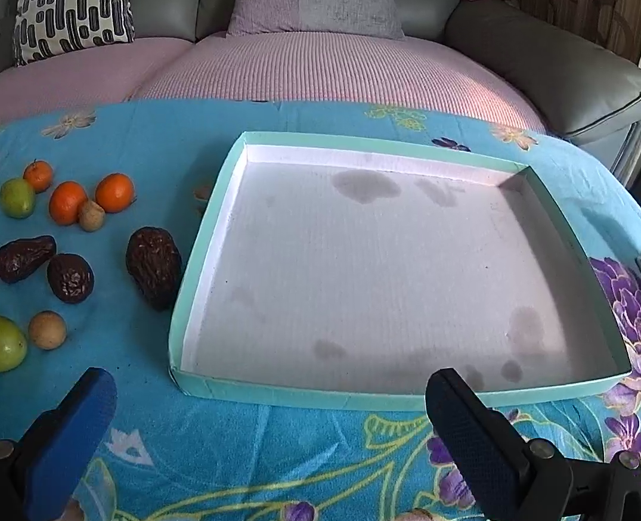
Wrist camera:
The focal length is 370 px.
What depth would a depth sensor at the camera report for pixel [269, 313]? (in centimeters)
about 22.1 centimetres

Range to pixel [67, 121]? (in centimeters)
about 39.5 centimetres

I want to know how far pixel [146, 467] is from the camera. (in centimeters)
about 14.7 centimetres

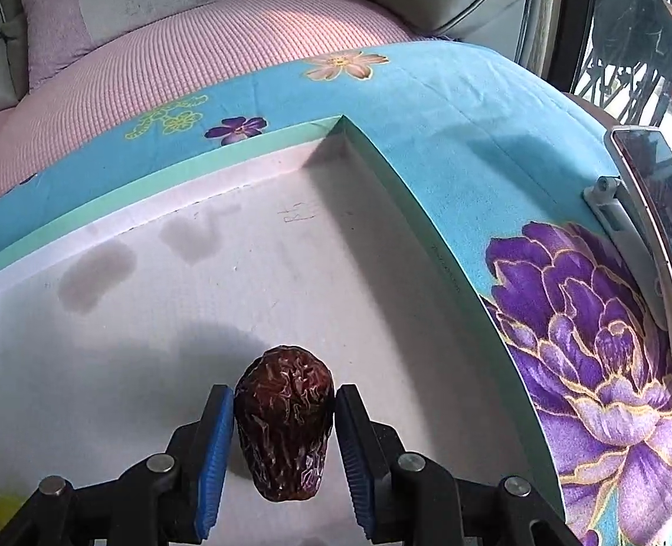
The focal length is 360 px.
What depth would a depth sensor at the camera report for the wrinkled dark date at pixel [284, 437]? (in centimeters)
about 10.6 centimetres

Range to pixel [117, 126]? (in centimeters)
about 29.1 centimetres

I want to know how far pixel [225, 435] is from the camera. (in centimeters)
about 9.3 centimetres

